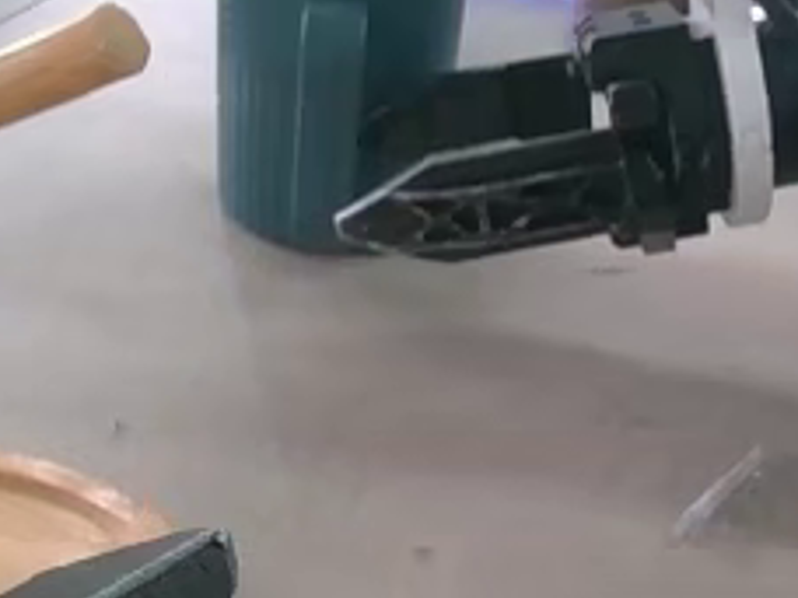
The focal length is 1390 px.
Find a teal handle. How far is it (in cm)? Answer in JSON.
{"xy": [330, 75], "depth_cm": 39.4}
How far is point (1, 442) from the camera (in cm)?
32.8
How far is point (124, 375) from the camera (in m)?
0.361
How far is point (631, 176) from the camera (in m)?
0.357
